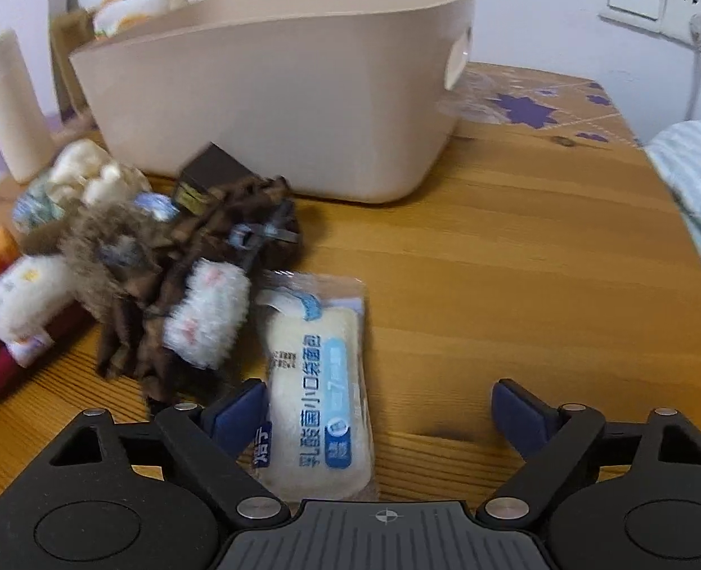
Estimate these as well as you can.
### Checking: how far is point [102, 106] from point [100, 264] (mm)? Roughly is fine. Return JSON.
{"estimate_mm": 169}

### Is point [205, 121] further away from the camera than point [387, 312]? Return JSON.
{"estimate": true}

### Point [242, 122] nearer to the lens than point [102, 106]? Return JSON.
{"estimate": true}

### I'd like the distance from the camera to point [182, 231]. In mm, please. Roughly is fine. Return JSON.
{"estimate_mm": 180}

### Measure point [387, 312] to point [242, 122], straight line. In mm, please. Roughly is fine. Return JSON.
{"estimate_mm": 136}

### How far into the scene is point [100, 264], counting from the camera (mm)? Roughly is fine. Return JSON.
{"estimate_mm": 176}

